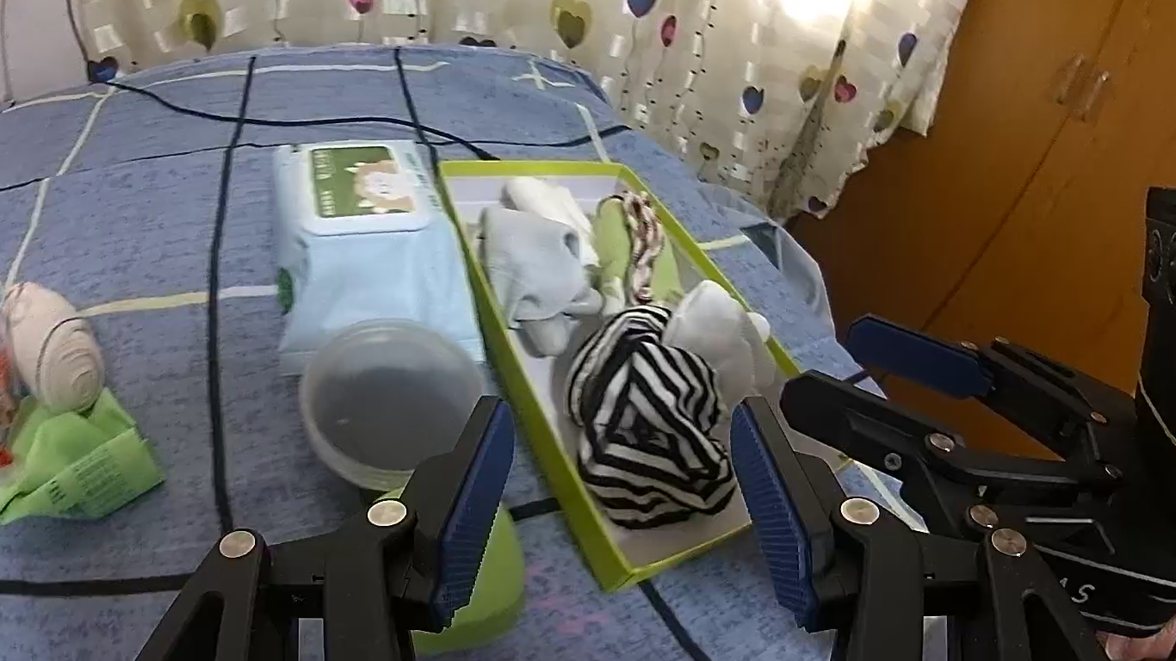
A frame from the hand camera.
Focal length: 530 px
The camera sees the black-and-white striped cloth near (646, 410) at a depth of 22.2 centimetres.
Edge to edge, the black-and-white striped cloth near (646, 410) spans 6.7 centimetres.
